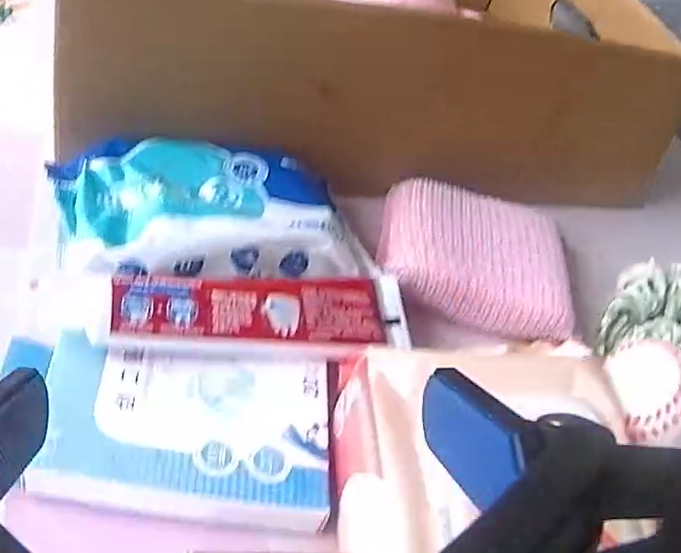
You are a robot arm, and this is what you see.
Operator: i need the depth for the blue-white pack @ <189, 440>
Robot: 25.0 centimeters
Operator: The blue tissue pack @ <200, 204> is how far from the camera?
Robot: 30.0 centimeters
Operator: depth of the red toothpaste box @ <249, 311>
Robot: 27.7 centimeters
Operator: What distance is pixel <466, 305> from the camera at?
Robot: 33.6 centimeters
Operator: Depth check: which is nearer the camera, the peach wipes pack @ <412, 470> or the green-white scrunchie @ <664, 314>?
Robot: the peach wipes pack
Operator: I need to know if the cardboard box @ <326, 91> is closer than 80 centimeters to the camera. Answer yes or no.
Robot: yes
